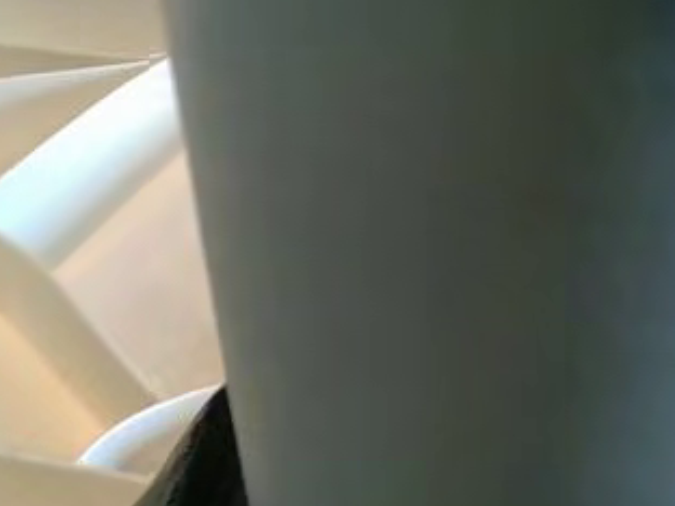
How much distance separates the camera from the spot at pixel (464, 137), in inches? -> Estimated at 1.7 inches.
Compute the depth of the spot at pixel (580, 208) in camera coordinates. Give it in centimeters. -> That's 4.4 centimeters.
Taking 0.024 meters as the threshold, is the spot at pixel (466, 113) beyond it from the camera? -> yes
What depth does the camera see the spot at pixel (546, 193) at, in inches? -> The depth is 1.7 inches.
